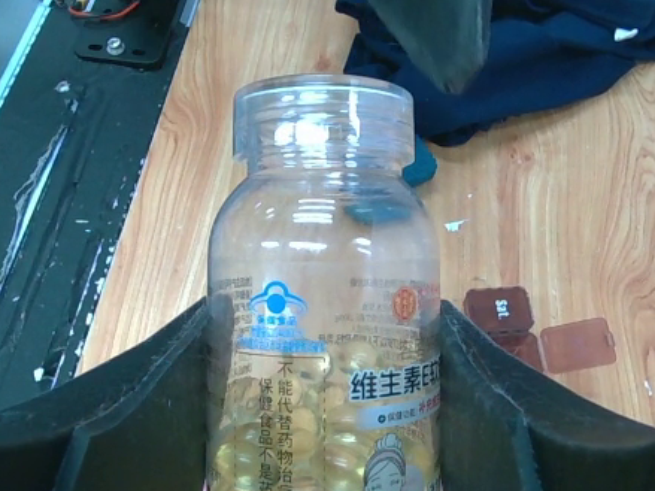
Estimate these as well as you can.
Is distance camera to point (300, 166) smaller than 20 centimetres? Return JSON.
=> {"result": true}
How far does the camera sit from point (527, 203), in centimeters? Return JSON.
=> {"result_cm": 41.0}
Compute the depth of point (514, 241) in camera coordinates. Answer in centimeters. Return JSON.
=> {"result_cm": 39.7}
Where along the depth axis is point (373, 149), counting from the camera, in centimeters? Return JSON.
=> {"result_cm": 10.9}
Let me check the distance from point (575, 409) to point (373, 149). Answer in centimeters. Return JSON.
=> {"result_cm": 5.7}
Please tell me whether point (575, 409) or point (348, 218) is farther from the camera. Return JSON.
=> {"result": "point (348, 218)"}
